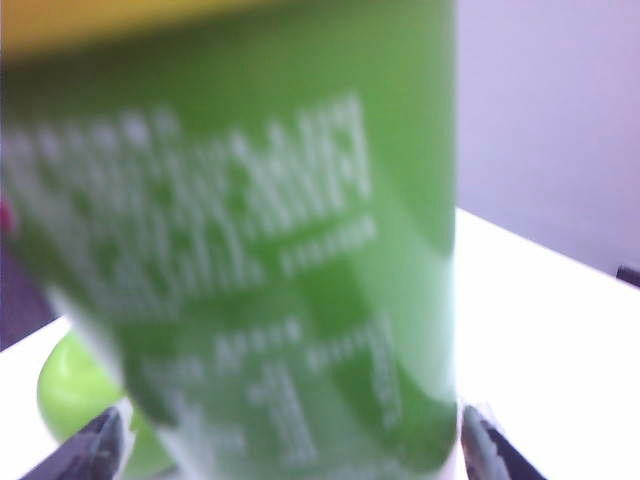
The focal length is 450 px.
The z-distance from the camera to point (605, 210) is 613 mm.
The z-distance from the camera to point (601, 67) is 523 mm.
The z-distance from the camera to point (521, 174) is 685 mm.
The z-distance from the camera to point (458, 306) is 277 mm.
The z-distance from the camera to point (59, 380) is 191 mm.
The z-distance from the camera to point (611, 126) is 550 mm.
